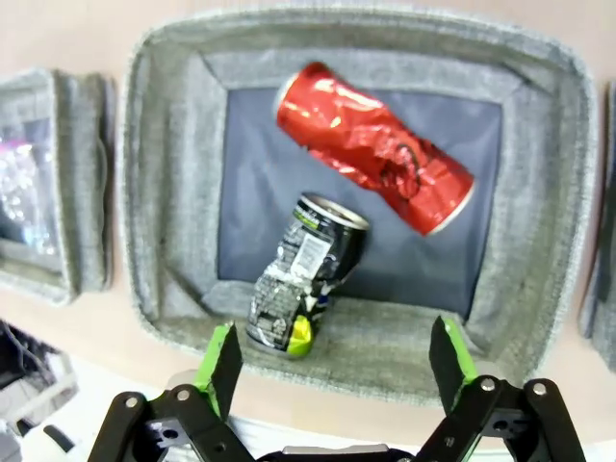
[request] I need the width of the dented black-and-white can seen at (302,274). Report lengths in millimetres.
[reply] I'd say 44 mm.
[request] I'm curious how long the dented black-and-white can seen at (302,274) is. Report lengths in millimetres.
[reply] About 108 mm.
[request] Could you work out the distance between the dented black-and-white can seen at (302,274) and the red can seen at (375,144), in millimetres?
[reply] Looks like 94 mm.
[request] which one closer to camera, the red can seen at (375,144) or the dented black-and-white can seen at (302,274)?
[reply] I'd say the red can.
